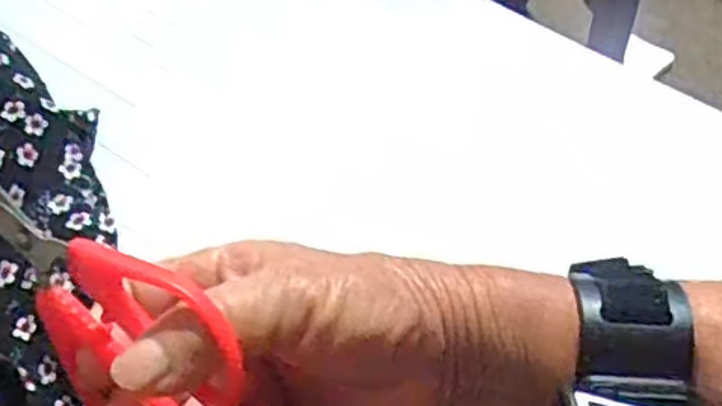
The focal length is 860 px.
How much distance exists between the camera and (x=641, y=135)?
0.45 meters

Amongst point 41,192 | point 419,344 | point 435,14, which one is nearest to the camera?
point 419,344

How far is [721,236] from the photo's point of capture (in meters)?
0.46

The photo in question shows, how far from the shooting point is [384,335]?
27.1cm

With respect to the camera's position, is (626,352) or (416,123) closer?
(626,352)

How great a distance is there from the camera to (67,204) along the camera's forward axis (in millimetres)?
369

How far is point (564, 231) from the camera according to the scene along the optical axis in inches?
19.74

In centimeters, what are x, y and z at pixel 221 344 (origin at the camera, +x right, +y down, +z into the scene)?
(-4.1, 4.2, 25.1)

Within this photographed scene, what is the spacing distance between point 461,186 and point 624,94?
0.12 metres

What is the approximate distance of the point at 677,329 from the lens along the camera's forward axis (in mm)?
279

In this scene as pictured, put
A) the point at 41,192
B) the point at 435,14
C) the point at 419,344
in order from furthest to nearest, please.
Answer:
the point at 435,14 → the point at 41,192 → the point at 419,344

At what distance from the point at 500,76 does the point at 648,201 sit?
106mm

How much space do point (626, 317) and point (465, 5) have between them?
0.23 meters

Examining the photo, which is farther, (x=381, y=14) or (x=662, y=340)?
(x=381, y=14)

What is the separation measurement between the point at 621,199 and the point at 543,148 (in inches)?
2.02

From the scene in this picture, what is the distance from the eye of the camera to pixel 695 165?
17.62 inches

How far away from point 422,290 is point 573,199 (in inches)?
9.22

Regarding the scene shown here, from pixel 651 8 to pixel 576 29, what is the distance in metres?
0.10

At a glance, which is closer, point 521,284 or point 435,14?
point 521,284

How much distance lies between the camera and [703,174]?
0.45 meters

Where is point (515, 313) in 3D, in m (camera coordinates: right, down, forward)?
(0.051, 0.036, 0.283)

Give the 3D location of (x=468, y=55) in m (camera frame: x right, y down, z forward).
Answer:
(0.059, -0.080, 0.467)

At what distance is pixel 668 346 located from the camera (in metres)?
0.28
